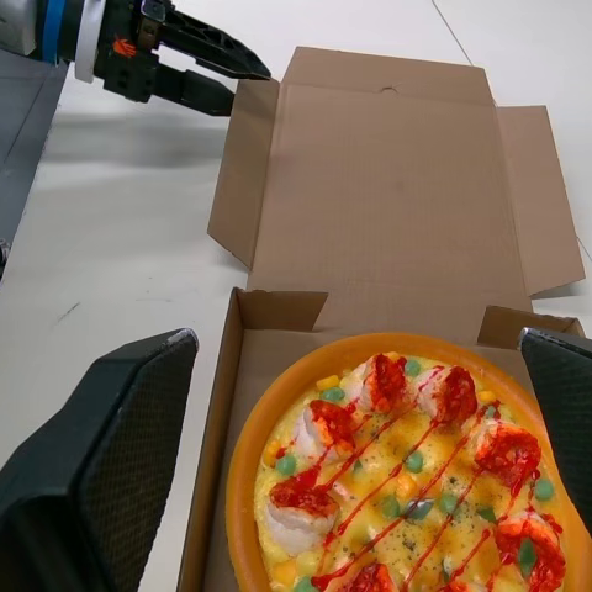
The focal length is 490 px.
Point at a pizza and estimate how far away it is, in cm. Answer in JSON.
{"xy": [403, 481], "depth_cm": 23.1}
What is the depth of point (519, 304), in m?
0.321
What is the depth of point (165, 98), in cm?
36.8
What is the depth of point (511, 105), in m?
0.473
